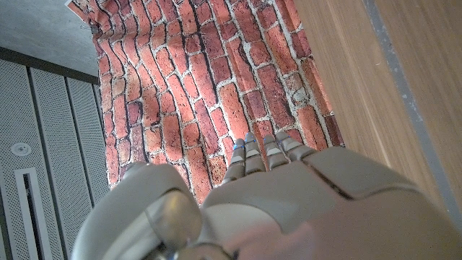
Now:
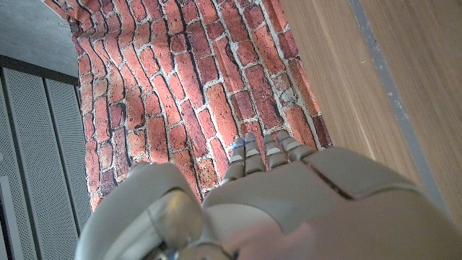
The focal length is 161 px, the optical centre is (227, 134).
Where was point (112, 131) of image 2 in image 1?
[130, 127]
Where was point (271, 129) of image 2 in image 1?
[283, 128]
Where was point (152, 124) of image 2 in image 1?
[167, 122]
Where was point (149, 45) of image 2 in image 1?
[164, 45]
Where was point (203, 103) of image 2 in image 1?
[216, 102]
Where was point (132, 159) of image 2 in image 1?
[149, 155]
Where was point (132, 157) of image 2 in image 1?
[149, 152]
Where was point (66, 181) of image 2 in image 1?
[86, 176]
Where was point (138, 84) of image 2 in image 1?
[154, 84]
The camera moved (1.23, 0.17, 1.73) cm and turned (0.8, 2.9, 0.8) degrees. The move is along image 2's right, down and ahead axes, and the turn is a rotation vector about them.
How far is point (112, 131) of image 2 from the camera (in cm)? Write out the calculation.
Match in image 1: (130, 127)
Lens distortion: small
With the camera's turn undone = (130, 127) rotated by (-0.8, -2.9, -0.8) degrees = (119, 131)
Shift in x = 119 - 112 = 7 px, too small to triangulate
Depth by eye: about 59.4 cm
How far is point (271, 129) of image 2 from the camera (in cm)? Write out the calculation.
Match in image 1: (283, 128)
Lens distortion: small
With the camera's turn undone = (283, 128) rotated by (-0.8, -2.9, -0.8) degrees = (274, 130)
Shift in x = 274 - 271 = 3 px, too small to triangulate
Depth by eye: about 47.1 cm
